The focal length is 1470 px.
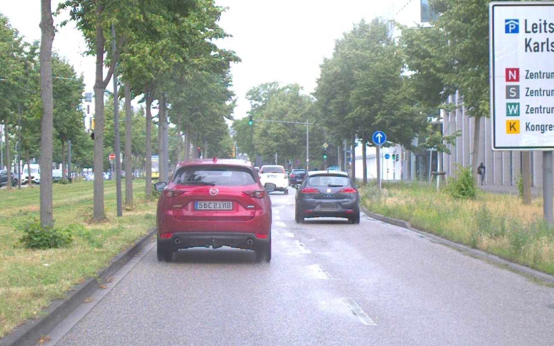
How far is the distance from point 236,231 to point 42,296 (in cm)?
777

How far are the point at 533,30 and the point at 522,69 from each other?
811mm

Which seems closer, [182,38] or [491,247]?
[491,247]

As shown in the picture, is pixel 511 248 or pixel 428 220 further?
pixel 428 220

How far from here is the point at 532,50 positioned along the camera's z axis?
2996 cm

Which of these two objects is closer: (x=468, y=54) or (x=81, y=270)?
(x=81, y=270)

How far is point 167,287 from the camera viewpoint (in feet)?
61.5

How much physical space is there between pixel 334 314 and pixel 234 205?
23.1 ft

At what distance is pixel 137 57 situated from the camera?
41.9 metres

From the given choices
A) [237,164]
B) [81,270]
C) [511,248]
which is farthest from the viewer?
[511,248]

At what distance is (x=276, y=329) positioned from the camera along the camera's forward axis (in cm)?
1390

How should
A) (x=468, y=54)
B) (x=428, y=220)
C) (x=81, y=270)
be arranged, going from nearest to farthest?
(x=81, y=270)
(x=428, y=220)
(x=468, y=54)

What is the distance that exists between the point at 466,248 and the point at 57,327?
15804 millimetres

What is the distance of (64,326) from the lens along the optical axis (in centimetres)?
1354

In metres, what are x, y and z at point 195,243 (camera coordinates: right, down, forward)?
(-1.25, 1.07, 22.47)

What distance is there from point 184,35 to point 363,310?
94.7 feet

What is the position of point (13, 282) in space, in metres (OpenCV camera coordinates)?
(-3.09, 1.27, 17.21)

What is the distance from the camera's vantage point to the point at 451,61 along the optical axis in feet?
175

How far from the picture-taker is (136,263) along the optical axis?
2257 centimetres

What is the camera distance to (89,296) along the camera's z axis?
15963 millimetres

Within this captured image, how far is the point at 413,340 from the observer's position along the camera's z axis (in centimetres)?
1318

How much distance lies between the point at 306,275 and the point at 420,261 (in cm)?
371

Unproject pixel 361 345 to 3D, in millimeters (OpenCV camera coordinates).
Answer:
(734, 1487, 12785)
